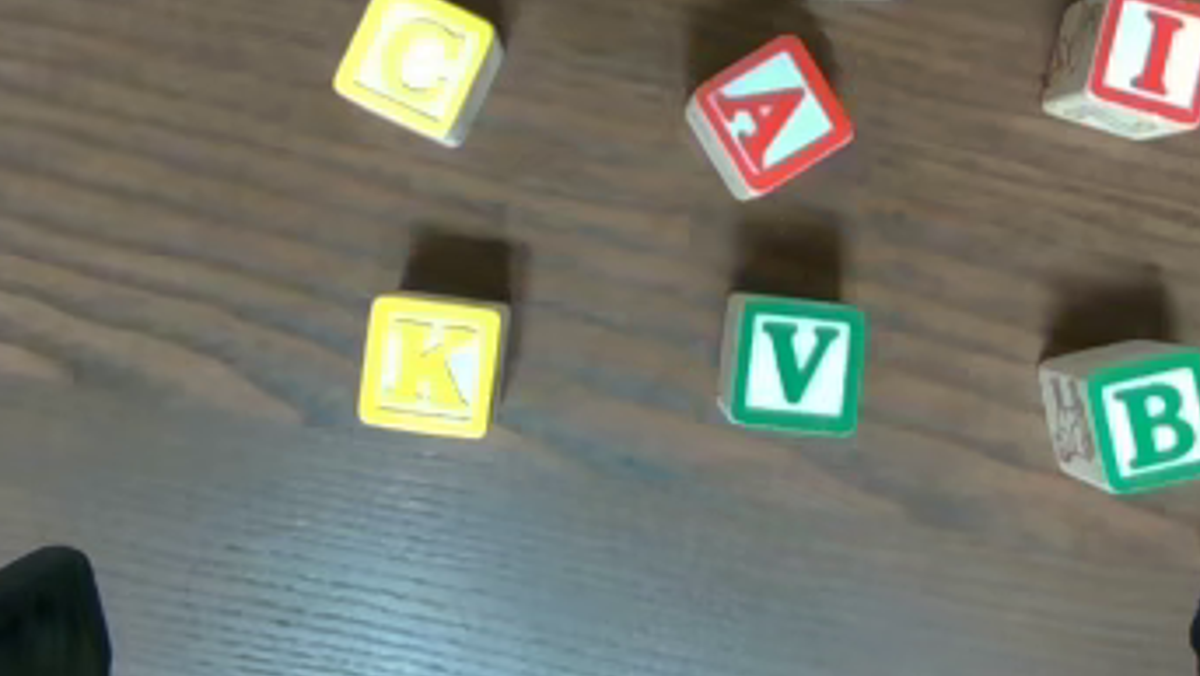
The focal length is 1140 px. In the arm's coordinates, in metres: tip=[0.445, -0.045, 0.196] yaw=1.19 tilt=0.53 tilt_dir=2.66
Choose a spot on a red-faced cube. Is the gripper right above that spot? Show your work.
Red-faced cube: at (1142, 40)
Going straight down, the gripper lands at: (589, 398)
Error right in the picture ≈ 0.131 m
Error up in the picture ≈ 0.089 m
Picture right, in the arm's axes = (cos(yaw), sin(yaw)) = (cos(1.19), sin(1.19)) = (0.372, 0.928)
Picture up, in the arm's axes = (-sin(yaw), cos(yaw)) = (-0.928, 0.372)
Move = error right × picture right + error up × picture up = 0.131 × (0.372, 0.928) + 0.089 × (-0.928, 0.372) = (-0.034, 0.155) m
New position = tip + move = (0.445, -0.045) + (-0.034, 0.155) = (0.411, 0.110) m
Length of the move = √((-0.034)² + 0.155²) = 0.159 m
Lined up (within 0.02 m)? 0.159 ≥ 0.02, so no
